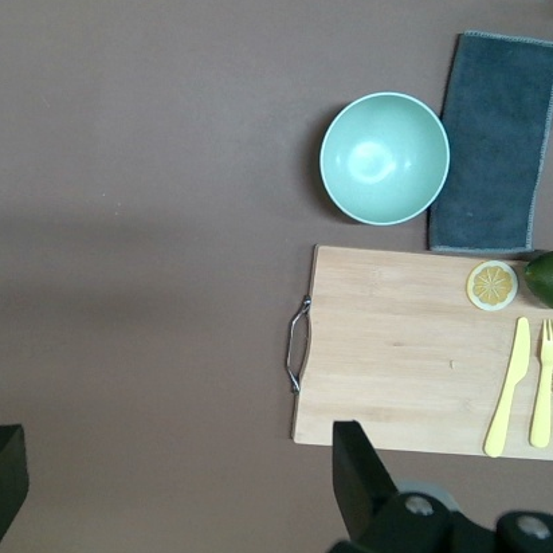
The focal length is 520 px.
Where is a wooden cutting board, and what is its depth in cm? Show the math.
Location: (404, 359)
Edge pixels: (434, 451), (448, 257)
Span in pixels = √((448 - 434)² + (451 - 257)²) = 195 px
Actual span ≈ 23.5 cm
Depth = focal length × actual span / span in pixels = 520 × 23.5 / 195 = 62.7 cm
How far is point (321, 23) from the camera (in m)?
0.55
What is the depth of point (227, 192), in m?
0.57
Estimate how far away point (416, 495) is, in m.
0.11
